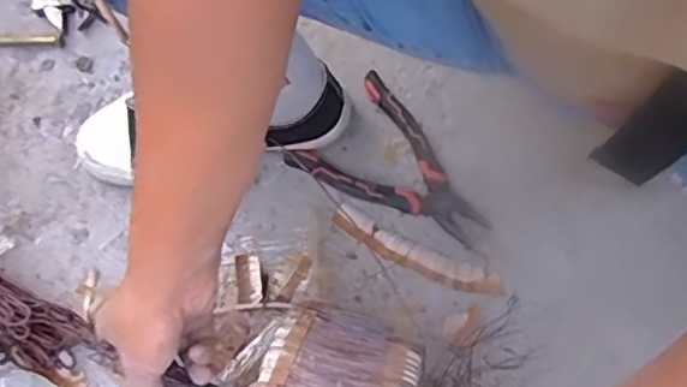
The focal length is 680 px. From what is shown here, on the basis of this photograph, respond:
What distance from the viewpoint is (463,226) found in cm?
60.4

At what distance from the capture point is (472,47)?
43.3 centimetres

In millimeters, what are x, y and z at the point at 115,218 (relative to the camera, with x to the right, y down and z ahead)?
(-217, 23, 646)

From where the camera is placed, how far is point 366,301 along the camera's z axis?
0.60 metres

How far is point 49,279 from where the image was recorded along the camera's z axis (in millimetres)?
610

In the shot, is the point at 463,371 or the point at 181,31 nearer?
the point at 181,31

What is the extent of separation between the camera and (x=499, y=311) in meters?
0.58

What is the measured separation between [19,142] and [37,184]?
5.3 centimetres

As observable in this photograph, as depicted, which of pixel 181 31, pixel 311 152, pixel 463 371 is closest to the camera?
pixel 181 31

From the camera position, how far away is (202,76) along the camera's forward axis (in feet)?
1.16

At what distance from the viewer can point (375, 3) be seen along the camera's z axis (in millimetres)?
409

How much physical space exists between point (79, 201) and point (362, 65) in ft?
1.00

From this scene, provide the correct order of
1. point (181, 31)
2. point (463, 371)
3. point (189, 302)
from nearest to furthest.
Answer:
point (181, 31)
point (189, 302)
point (463, 371)

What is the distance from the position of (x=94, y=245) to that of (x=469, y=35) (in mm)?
400

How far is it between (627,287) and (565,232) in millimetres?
69

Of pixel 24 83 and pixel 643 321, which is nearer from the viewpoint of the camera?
pixel 643 321

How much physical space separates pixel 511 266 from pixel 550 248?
3.9 centimetres

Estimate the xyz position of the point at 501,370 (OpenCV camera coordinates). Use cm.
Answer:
(13.0, 14.6, 55.9)

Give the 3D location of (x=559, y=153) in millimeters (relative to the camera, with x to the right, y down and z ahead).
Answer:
(195, -36, 613)

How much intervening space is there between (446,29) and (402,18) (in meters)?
0.03

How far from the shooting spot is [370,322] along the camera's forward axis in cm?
46.7

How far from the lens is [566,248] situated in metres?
0.59

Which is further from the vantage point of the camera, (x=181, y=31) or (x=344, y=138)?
(x=344, y=138)
